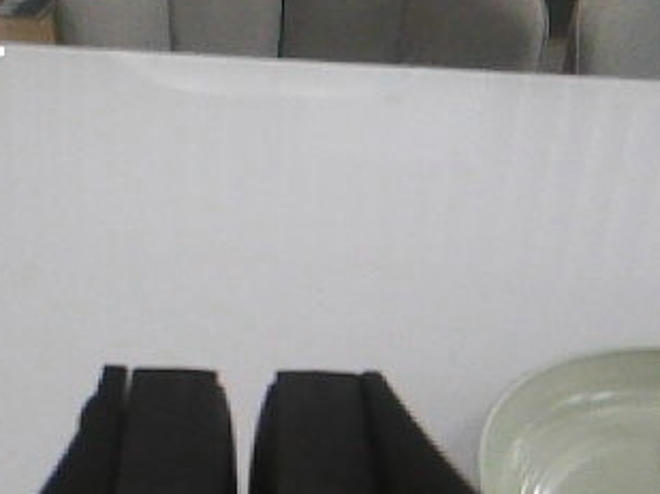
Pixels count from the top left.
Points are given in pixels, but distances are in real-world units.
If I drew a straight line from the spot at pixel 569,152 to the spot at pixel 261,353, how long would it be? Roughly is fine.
Straight line: 34 cm.
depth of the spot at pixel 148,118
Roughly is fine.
Estimated at 73 cm.
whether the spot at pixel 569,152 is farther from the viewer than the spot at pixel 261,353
yes
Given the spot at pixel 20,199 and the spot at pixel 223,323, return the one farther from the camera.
The spot at pixel 20,199 is deeper.
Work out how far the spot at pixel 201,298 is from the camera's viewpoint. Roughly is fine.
Looks like 51 cm.
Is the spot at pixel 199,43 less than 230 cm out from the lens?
yes
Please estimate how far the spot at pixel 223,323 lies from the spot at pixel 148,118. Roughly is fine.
About 28 cm apart.
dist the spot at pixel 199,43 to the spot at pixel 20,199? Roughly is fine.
My estimate is 54 cm.
